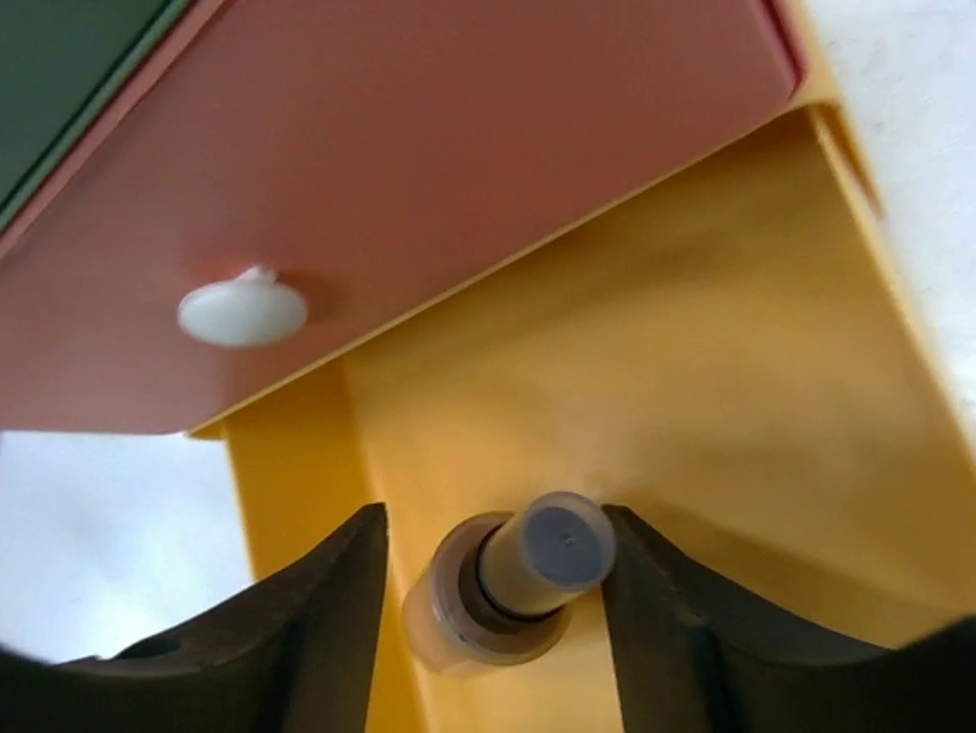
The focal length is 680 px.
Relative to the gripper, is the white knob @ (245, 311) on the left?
Yes.
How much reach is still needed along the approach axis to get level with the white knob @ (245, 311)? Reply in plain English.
Measured along the approach axis, the fingertips are short of the white knob @ (245, 311) by 0.010 metres.
